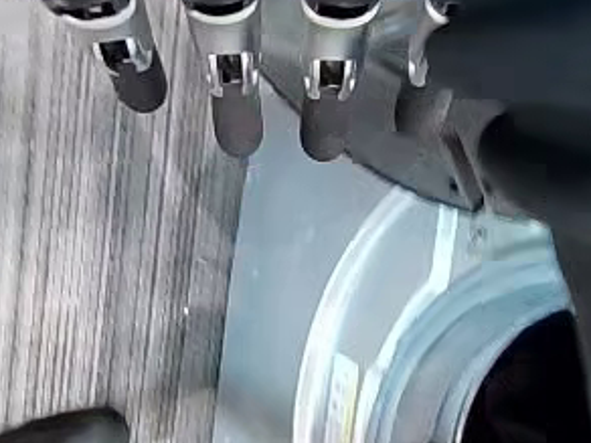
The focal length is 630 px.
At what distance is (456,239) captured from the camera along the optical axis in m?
0.415

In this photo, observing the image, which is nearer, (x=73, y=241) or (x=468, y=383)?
(x=468, y=383)

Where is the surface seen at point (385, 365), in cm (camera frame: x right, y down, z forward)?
(6.5, 10.4, 45.4)

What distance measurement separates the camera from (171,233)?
636 mm

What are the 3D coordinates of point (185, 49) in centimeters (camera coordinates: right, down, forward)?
(-10.6, -16.5, 61.1)

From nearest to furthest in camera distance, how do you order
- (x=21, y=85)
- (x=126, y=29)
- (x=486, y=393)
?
(x=126, y=29), (x=486, y=393), (x=21, y=85)

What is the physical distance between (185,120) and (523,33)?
1.889 ft

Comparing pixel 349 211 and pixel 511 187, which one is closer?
pixel 511 187

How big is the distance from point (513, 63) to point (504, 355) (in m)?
0.389

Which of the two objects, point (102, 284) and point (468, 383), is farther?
point (102, 284)

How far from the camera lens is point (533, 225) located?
14.78 inches

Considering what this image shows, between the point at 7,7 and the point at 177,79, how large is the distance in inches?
6.06

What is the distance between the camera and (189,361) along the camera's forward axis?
2.193 feet

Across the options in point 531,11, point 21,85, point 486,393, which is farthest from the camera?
point 21,85

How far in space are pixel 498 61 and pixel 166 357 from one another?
0.626 m

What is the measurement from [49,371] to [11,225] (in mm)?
146

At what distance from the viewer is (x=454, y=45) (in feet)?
0.251

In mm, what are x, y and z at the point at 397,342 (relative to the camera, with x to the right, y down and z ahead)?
(73, 87, 448)

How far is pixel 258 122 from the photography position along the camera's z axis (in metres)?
0.196

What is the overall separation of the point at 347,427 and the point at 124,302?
267mm

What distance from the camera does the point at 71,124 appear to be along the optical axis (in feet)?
1.903

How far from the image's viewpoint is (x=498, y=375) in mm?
429

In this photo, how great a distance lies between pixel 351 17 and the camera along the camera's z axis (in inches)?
5.51
